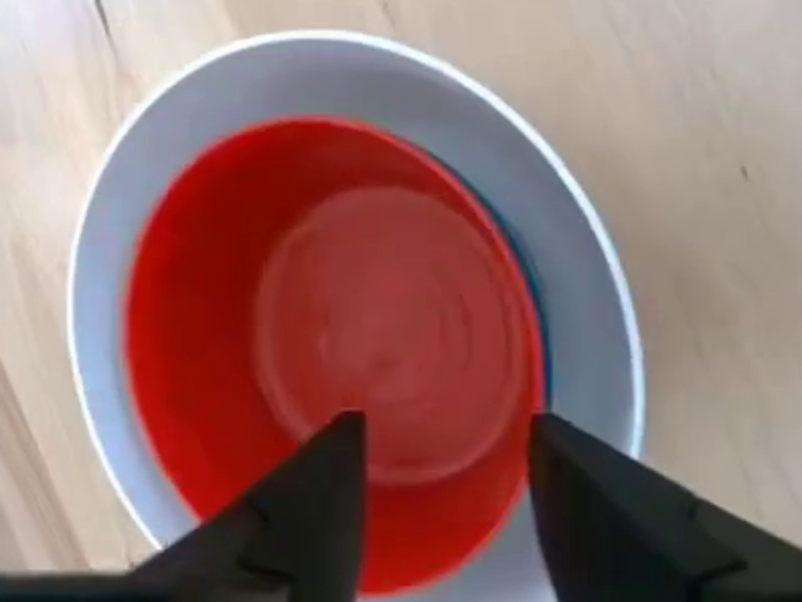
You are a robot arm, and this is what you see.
Q1. am i left of the red bowl at pixel (357,335)
Format: JSON
A1. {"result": false}

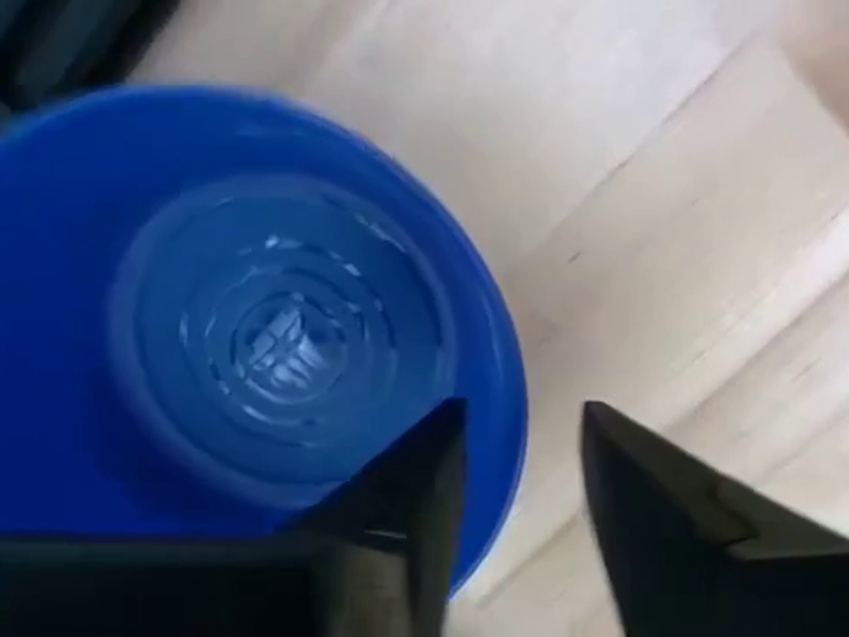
Q2. am i left of the dark blue bowl at pixel (200,319)
Format: JSON
A2. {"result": false}

